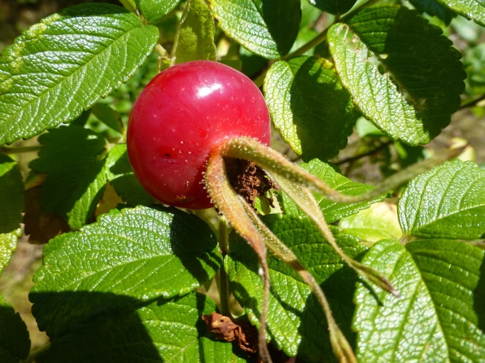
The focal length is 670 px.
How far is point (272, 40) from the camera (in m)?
0.137
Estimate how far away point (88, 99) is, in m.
0.118
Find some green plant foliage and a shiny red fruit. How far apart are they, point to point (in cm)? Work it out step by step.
Green plant foliage: at (121, 264), depth ≈ 11.1 cm
Shiny red fruit: at (191, 127), depth ≈ 11.1 cm
Gap across the image ≈ 2.5 cm
Depth gap = 11.1 − 11.1 = 0.0 cm
Straight-line distance = √(gap across the image² + depth gap²) = √(2.5² + 0.0²) = 2.5 cm
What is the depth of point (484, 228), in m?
0.111
